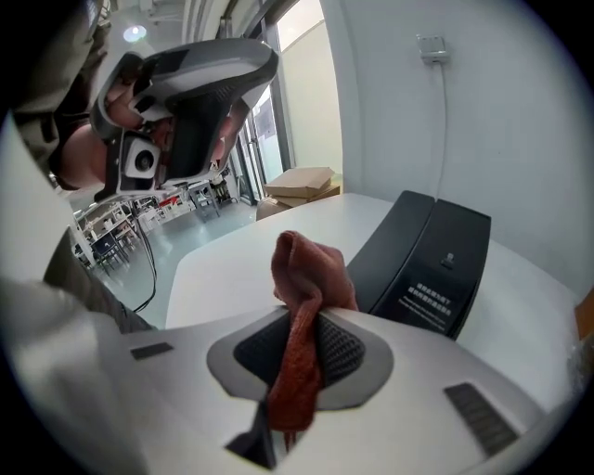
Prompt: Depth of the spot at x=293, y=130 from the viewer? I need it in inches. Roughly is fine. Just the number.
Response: 44

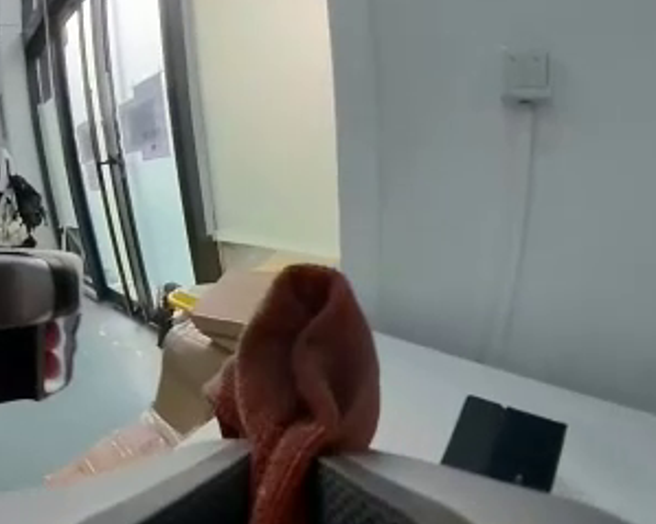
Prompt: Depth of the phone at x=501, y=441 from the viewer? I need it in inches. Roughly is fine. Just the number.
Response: 12

